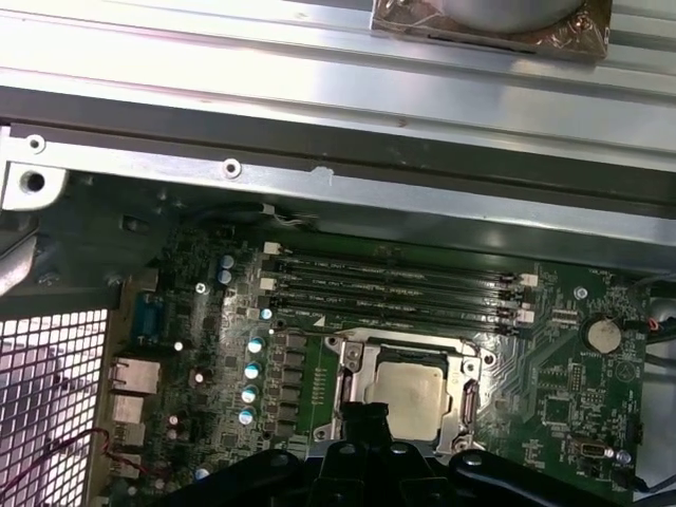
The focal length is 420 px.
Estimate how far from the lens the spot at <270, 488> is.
The camera is 101 mm from the spot at <270, 488>.
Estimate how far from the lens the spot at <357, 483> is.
The camera is 95 mm from the spot at <357, 483>.
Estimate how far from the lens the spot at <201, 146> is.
The camera is 104 mm from the spot at <201, 146>.
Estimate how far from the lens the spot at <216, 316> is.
The camera is 249 mm from the spot at <216, 316>.
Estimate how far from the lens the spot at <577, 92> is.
The camera is 285 mm from the spot at <577, 92>.
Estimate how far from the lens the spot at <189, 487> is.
The camera is 94 mm from the spot at <189, 487>.
